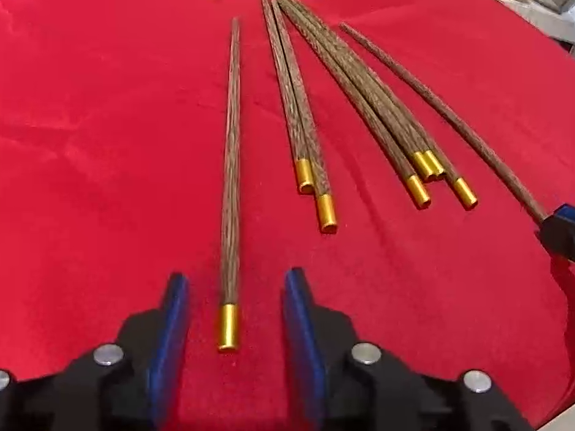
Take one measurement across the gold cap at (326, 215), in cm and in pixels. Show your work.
Physical span ≈ 1.6 cm
Opposite edges: (323, 194), (329, 232)
Apparent span = √((329 - 323)² + (232 - 194)²) = 38 px
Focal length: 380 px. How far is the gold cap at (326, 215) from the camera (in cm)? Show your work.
Depth = focal length · physical span / apparent span = 380 · 1.6 / 38 = 16.0 cm
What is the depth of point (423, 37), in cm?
29.4
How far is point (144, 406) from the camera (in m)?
0.064
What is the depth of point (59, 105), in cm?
20.7
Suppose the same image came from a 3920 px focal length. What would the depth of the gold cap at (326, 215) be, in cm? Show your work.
Depth = focal length · physical span / apparent span = 3920 · 1.6 / 38 = 165.1 cm
